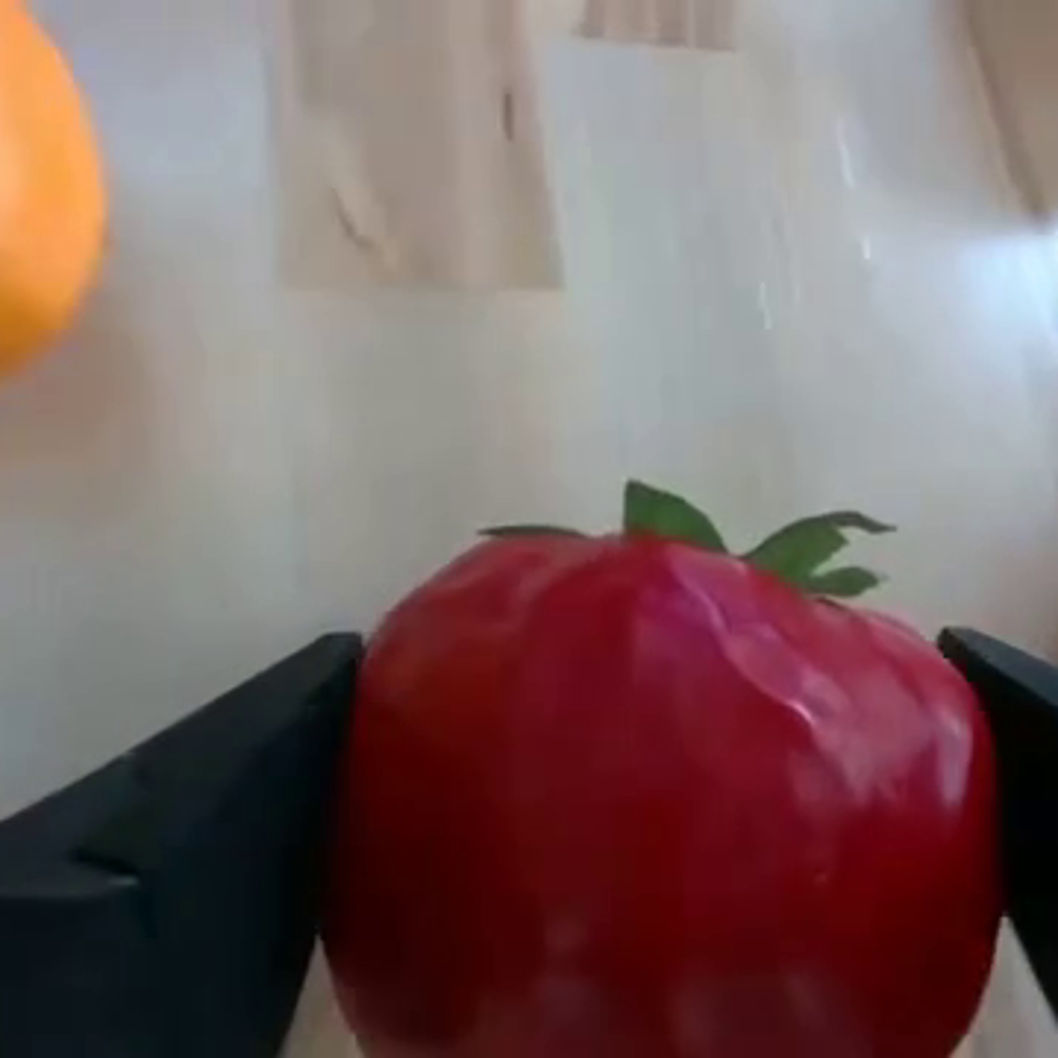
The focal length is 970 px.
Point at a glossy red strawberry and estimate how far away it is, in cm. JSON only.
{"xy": [659, 792], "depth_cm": 7.3}
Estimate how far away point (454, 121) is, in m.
0.16
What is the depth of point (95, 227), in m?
0.11
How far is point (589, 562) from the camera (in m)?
0.08
